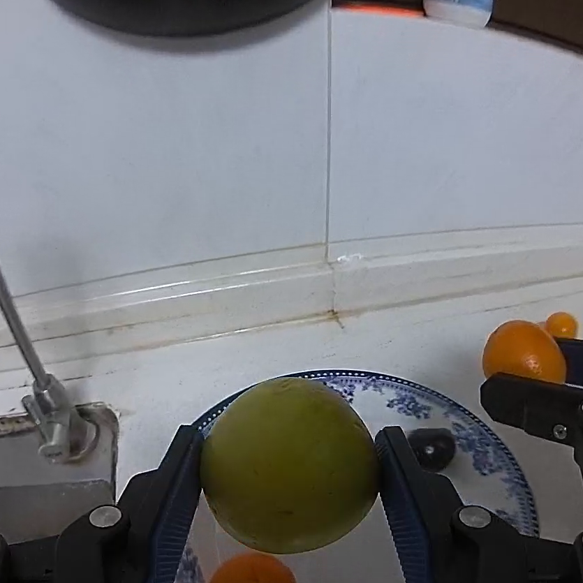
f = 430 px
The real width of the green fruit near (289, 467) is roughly 0.044 meters.
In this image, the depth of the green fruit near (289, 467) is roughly 0.091 meters.
